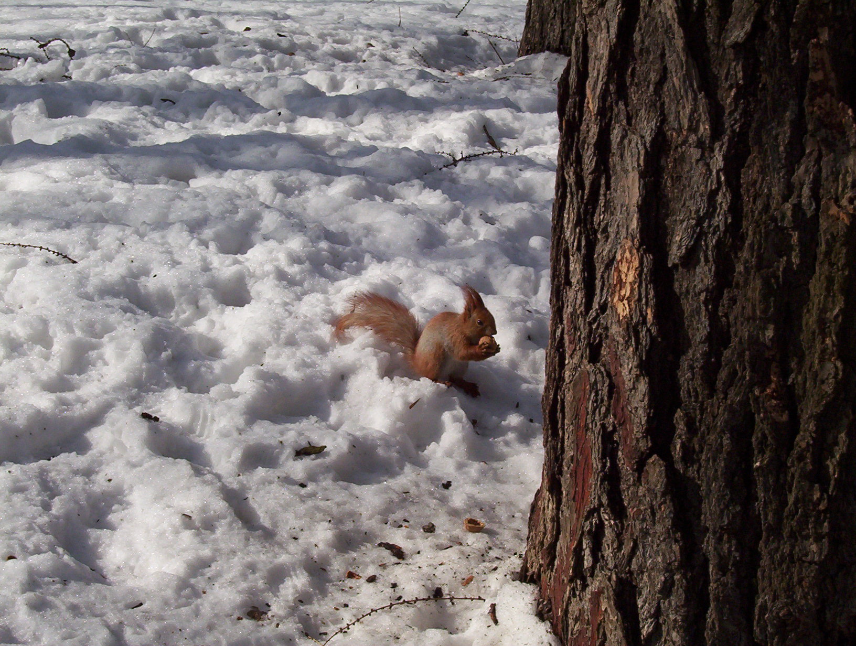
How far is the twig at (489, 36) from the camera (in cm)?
715.0
